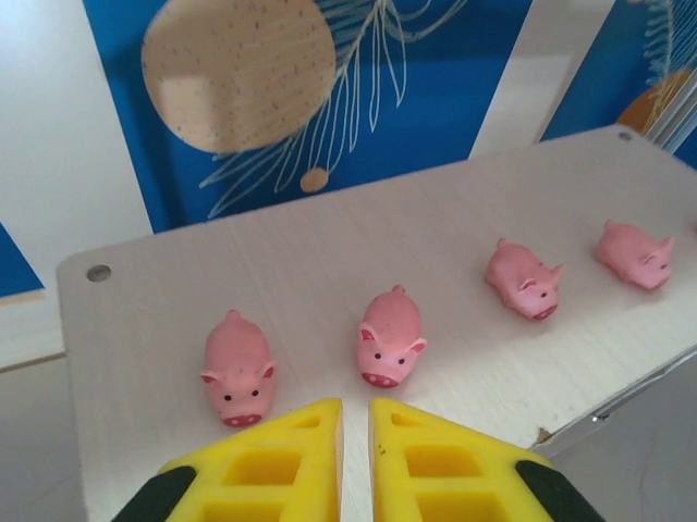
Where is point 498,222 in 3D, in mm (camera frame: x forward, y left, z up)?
(305, -106, 27)

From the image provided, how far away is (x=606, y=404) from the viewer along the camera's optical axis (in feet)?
0.74

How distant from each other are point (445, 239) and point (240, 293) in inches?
5.43

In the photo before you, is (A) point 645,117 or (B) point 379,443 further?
(A) point 645,117

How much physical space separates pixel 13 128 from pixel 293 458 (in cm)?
40.1

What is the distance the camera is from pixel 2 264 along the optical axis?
42.9 cm

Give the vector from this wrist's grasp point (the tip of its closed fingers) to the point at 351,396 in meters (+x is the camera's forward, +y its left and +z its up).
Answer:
(0.112, 0.001, -0.031)

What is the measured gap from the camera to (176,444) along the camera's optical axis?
182 mm

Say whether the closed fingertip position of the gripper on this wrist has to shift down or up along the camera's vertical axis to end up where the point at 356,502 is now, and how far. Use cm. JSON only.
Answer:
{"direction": "down", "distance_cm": 6.5}

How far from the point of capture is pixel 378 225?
28.7 cm

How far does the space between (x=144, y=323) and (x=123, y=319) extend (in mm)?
11

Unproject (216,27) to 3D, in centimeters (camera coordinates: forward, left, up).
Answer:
(34.6, 10.8, 19.0)

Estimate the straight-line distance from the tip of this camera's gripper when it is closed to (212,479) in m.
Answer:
0.04

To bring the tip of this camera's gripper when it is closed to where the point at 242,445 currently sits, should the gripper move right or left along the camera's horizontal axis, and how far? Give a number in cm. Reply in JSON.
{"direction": "left", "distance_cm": 1.9}

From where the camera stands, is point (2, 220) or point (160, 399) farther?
point (2, 220)

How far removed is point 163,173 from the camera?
42.7cm

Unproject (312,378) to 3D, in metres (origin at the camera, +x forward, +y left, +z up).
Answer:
(0.209, 0.018, -0.058)

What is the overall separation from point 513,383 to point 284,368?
0.12 m

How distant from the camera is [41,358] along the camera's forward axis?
1.797ft

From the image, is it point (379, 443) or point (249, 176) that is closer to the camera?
point (379, 443)

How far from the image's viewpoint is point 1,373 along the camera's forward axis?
20.81 inches

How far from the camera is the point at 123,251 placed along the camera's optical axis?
0.806 feet

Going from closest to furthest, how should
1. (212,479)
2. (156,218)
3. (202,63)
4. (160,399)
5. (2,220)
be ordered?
(212,479) → (160,399) → (202,63) → (2,220) → (156,218)

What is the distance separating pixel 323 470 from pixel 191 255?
211 millimetres

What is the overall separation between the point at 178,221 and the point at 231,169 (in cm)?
8.8

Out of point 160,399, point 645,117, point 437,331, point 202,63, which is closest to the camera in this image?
point 160,399

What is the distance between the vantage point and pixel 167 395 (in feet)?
0.64
